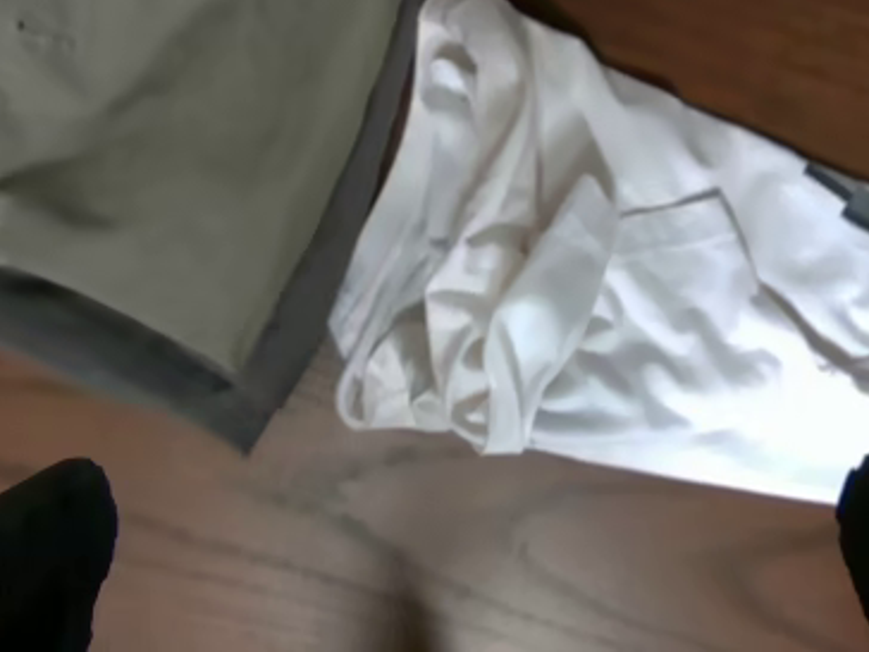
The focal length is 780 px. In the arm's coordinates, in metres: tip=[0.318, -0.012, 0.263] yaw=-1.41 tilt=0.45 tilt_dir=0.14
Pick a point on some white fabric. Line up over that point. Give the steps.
White fabric: at (624, 306)
Where the gripper would land: (469, 294)
Gap right in the image ≈ 0.073 m
Gap up in the image ≈ -0.006 m
Image right, in the arm's axes = (cos(yaw), sin(yaw)) = (cos(-1.41), sin(-1.41)) = (0.160, -0.987)
Image up, in the arm's axes = (-sin(yaw), cos(yaw)) = (0.987, 0.160)
Move = gap right · image right + gap up · image up = 0.073 · (0.160, -0.987) + (-0.006) · (0.987, 0.160) = (0.006, -0.073) m
Target = tip + move = (0.318, -0.012) + (0.006, -0.073) = (0.324, -0.085) m
Distance to move = √(0.006² + (-0.073)²) = 0.073 m
Lined up before the move (within 0.02 m)? 0.073 ≥ 0.02, so no
